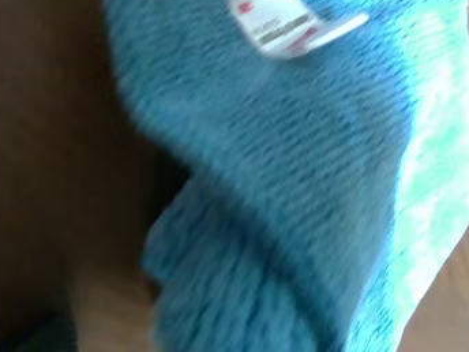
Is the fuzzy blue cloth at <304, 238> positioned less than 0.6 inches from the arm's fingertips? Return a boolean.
False
